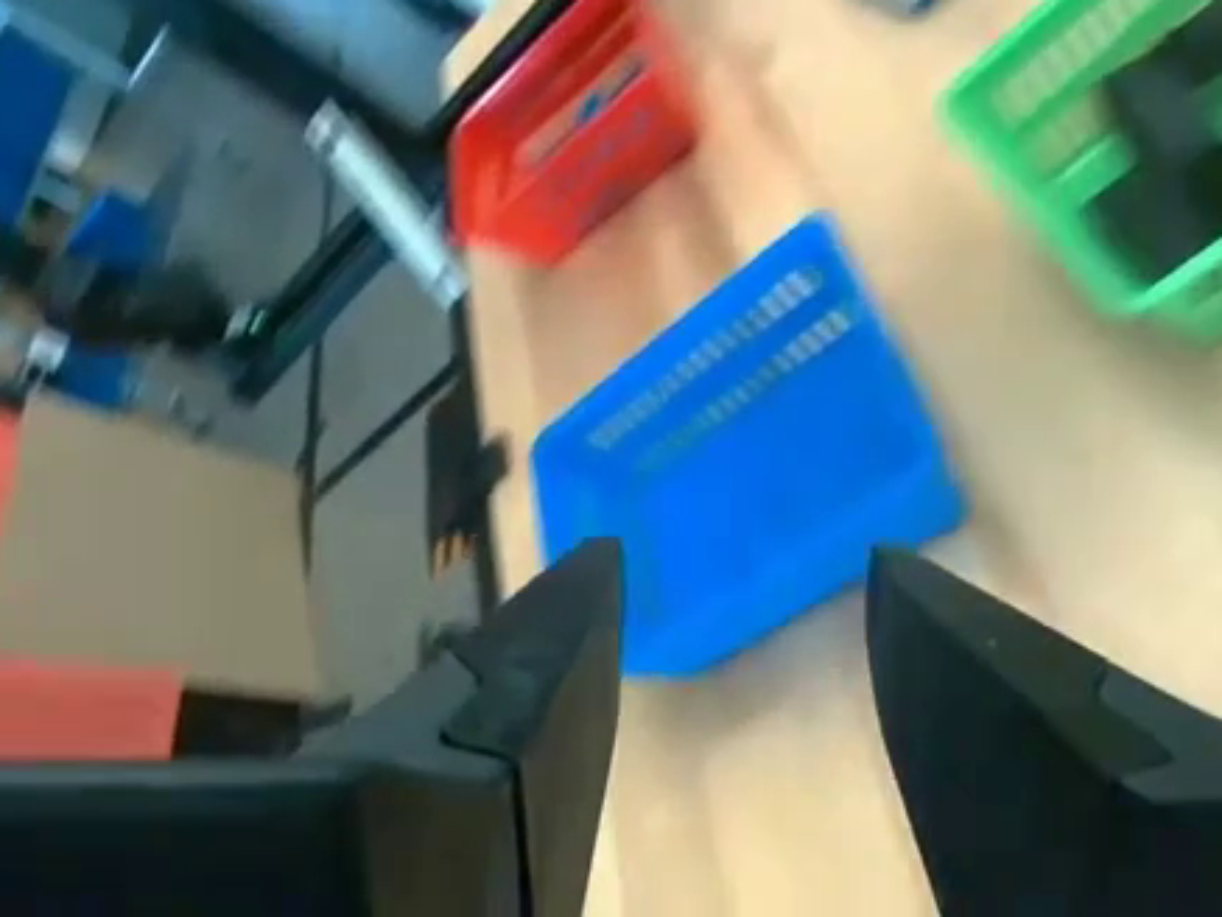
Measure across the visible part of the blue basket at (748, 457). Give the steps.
True size ≈ 11.4 cm
Opposite edges: (658, 336), (812, 606)
Apparent size = √((812 - 658)² + (606 - 336)²) = 311 px
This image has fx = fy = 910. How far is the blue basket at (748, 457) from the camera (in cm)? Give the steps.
Depth = focal length · true size / apparent size = 910 · 11.4 / 311 = 33.4 cm
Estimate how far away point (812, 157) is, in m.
0.413
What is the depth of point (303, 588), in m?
2.302
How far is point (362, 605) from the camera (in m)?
2.088
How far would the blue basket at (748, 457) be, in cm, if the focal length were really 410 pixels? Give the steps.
Depth = focal length · true size / apparent size = 410 · 11.4 / 311 = 15.0 cm
